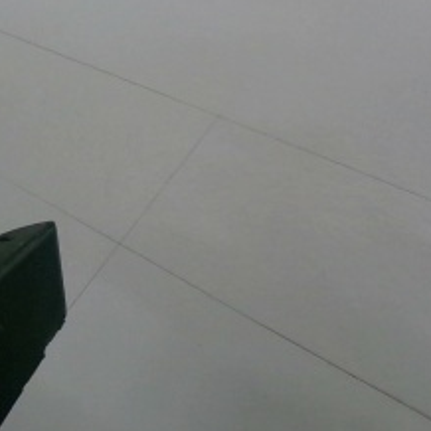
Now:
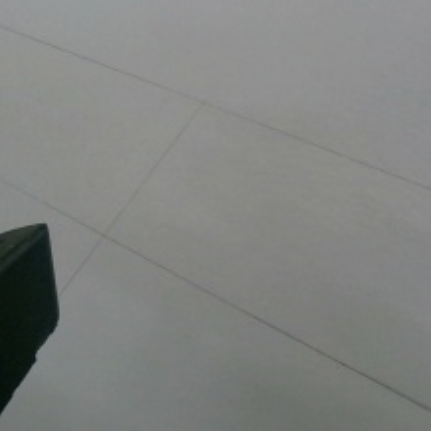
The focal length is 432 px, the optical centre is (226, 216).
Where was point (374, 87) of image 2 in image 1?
[387, 104]
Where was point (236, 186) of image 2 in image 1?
[249, 198]
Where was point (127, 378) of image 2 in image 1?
[139, 384]
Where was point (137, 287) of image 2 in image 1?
[150, 295]
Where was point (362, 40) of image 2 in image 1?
[375, 58]
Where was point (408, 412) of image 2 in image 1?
[418, 426]
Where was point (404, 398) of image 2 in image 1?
[414, 412]
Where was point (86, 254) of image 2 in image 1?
[101, 261]
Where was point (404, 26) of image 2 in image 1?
[416, 45]
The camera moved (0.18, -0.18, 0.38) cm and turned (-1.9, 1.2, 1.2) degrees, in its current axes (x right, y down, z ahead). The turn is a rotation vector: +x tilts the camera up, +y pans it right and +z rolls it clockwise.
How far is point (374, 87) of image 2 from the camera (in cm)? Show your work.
Same point in image 1: (387, 104)
Lens distortion: small
Corrected for the turn = (387, 104) rotated by (1.9, -1.2, -1.2) degrees = (376, 86)
Parallax in x = 376 − 374 = 2 px, too small to triangulate
Estimated depth ≈ 23.5 cm
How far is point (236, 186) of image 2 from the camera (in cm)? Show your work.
Same point in image 1: (249, 198)
Lens distortion: small
Corrected for the turn = (249, 198) rotated by (1.9, -1.2, -1.2) degrees = (239, 183)
Parallax in x = 239 − 236 = 3 px, too small to triangulate
Estimated depth ≈ 21.4 cm
